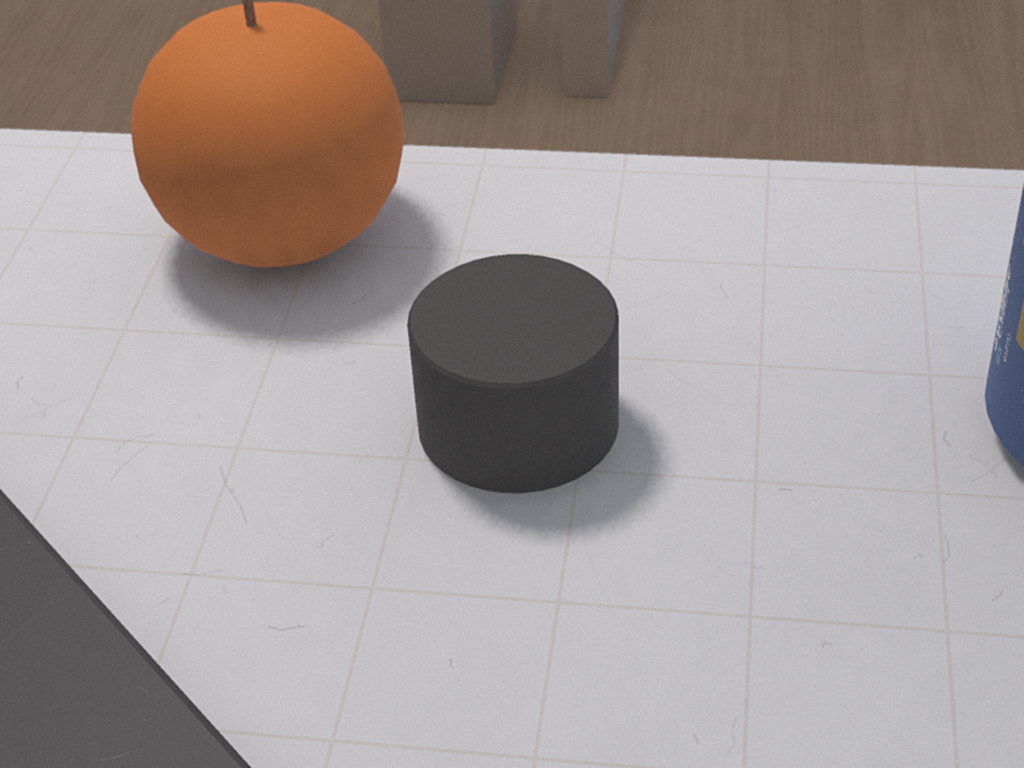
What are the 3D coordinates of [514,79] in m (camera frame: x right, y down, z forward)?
(0.003, -0.351, 1.978)

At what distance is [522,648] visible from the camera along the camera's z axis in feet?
1.11

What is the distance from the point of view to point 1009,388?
359mm

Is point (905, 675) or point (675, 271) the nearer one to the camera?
point (905, 675)

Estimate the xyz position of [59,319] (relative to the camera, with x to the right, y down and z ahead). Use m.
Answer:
(-0.112, -0.016, 0.423)

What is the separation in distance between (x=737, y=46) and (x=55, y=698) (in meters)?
1.79

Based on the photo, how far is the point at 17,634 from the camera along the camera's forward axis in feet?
1.08

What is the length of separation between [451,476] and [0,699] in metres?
0.11

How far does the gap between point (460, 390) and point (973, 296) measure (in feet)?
0.45

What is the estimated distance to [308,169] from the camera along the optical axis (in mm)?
397

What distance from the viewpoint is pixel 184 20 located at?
6.933 ft

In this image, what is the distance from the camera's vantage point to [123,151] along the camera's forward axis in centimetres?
47.8

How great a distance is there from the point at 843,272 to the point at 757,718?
5.52 inches

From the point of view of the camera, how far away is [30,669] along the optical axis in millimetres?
324

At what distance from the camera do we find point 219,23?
40.7 cm

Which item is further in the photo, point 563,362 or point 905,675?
point 563,362

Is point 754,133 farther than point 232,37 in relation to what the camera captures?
Yes
